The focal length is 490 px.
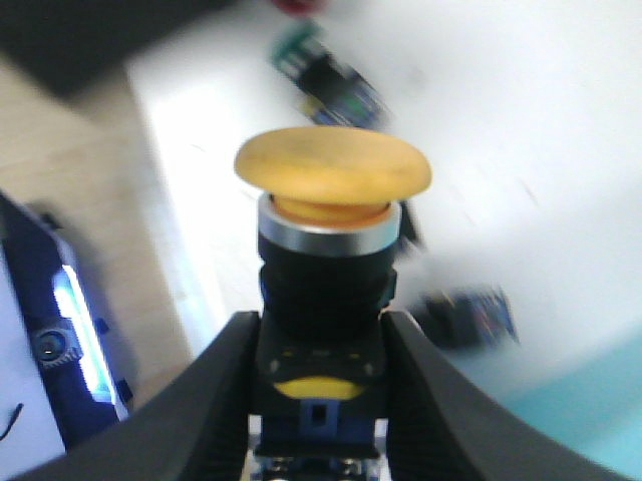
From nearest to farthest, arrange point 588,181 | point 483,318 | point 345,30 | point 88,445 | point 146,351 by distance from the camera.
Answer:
1. point 88,445
2. point 483,318
3. point 345,30
4. point 588,181
5. point 146,351

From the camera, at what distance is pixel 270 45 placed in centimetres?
32.9

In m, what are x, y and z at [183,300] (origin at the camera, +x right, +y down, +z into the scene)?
(-0.289, 0.144, 1.005)

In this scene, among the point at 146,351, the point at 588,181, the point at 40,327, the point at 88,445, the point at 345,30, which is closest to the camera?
the point at 88,445

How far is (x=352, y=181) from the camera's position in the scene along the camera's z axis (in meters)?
0.086

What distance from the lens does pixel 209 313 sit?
0.956 ft

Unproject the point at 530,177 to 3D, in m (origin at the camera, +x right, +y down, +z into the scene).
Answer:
(0.150, -0.038, 0.360)

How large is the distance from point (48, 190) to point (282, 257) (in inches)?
41.61

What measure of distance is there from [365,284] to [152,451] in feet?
0.160

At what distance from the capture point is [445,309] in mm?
294

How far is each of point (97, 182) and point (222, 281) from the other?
836mm

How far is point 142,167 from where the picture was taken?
1.032 metres

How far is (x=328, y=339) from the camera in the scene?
0.327 feet

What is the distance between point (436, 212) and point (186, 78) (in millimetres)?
187

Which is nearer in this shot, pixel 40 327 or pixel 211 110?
pixel 211 110

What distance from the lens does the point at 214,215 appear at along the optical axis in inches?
11.81

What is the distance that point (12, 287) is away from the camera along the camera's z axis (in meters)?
0.754

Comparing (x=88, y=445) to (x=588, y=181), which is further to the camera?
(x=588, y=181)

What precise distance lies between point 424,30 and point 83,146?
874 mm

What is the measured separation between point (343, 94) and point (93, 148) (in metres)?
0.875

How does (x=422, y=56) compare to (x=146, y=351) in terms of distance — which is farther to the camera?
(x=146, y=351)

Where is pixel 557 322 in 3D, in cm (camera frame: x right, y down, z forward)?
(16.0, 6.4, 34.1)

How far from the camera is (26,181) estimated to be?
3.253 feet
